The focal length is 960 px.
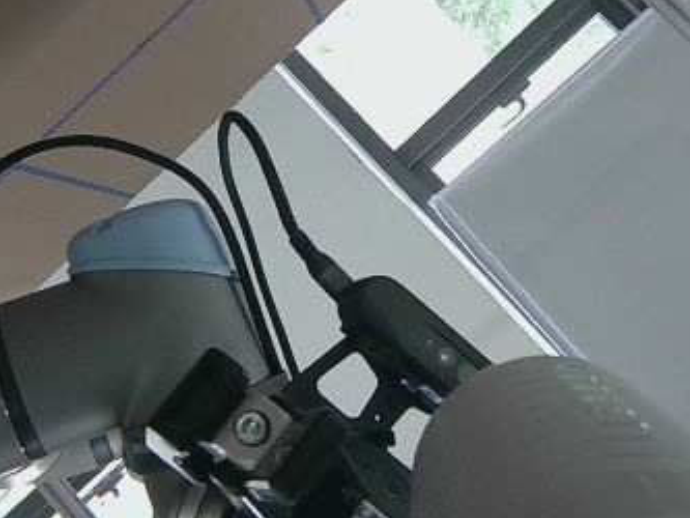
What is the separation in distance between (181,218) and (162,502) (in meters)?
0.14

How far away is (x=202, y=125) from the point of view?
1455 mm

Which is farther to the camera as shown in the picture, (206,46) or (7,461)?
(206,46)

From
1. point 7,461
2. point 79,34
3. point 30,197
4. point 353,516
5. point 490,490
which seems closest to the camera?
point 490,490

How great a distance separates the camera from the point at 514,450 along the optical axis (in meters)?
0.17

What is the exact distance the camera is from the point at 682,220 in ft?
8.81

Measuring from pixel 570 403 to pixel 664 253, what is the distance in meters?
2.65

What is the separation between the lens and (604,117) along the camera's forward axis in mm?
2739

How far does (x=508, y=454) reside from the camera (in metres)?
0.17

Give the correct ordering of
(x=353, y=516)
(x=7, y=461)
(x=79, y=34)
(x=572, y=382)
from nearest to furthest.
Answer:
(x=572, y=382), (x=353, y=516), (x=7, y=461), (x=79, y=34)

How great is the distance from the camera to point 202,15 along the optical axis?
3.717ft

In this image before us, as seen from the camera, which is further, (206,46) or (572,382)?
(206,46)

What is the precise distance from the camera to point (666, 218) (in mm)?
2693

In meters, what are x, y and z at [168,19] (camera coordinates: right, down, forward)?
(-0.199, -0.271, 1.079)

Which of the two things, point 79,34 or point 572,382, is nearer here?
point 572,382

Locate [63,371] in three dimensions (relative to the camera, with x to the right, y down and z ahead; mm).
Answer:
(-130, 52, 451)

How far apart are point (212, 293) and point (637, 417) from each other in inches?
13.05

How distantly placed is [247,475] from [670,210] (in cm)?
261.0

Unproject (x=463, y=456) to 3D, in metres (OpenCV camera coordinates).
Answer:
(0.022, 0.037, 0.182)

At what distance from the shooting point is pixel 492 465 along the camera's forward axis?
0.17 meters

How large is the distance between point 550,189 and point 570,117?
0.22 metres

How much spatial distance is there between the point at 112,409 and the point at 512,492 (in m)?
0.33

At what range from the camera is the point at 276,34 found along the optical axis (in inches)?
53.99
